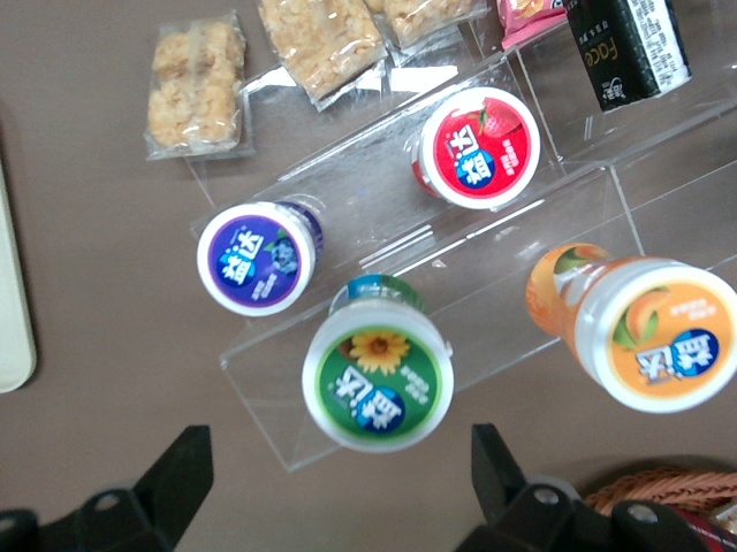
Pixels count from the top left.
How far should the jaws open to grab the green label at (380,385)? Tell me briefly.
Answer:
About 1.7 inches across.
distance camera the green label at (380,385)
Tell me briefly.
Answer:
Estimated at 6.2 inches.
